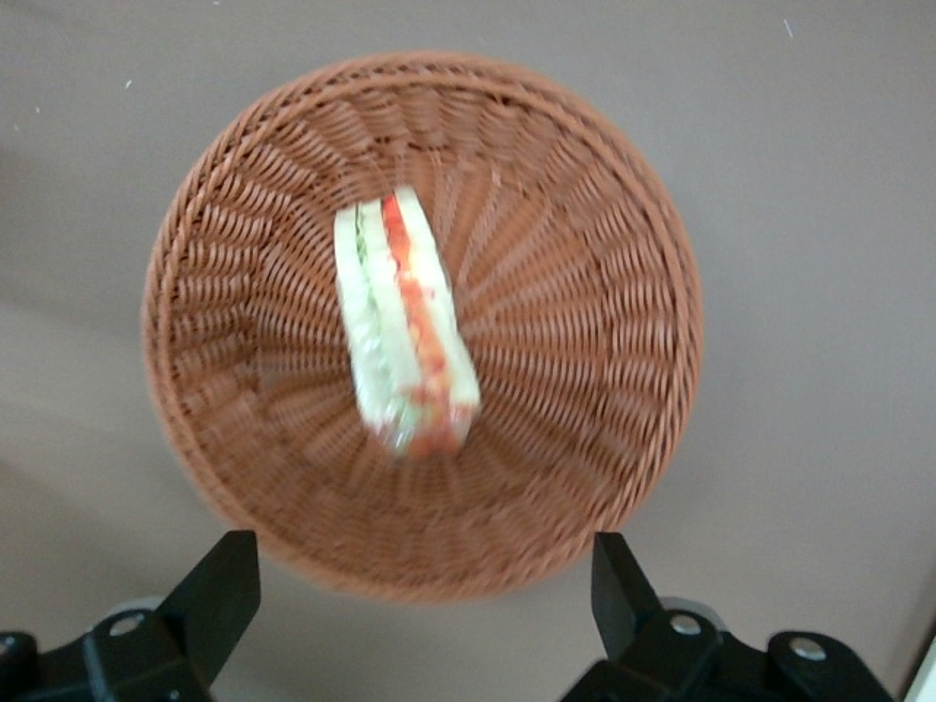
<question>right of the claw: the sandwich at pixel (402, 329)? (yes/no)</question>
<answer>no</answer>
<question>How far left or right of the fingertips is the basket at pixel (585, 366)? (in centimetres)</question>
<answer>Estimate: 8.1 centimetres right.</answer>
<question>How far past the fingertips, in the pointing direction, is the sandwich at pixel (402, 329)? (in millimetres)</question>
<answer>Roughly 97 millimetres ahead of the tips.</answer>
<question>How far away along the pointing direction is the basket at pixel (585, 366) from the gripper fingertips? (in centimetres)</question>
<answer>Around 17.9 centimetres to go.</answer>
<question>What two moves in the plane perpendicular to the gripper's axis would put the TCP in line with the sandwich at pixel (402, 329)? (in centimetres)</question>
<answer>You'd move 1.8 centimetres left and 5.0 centimetres up.</answer>
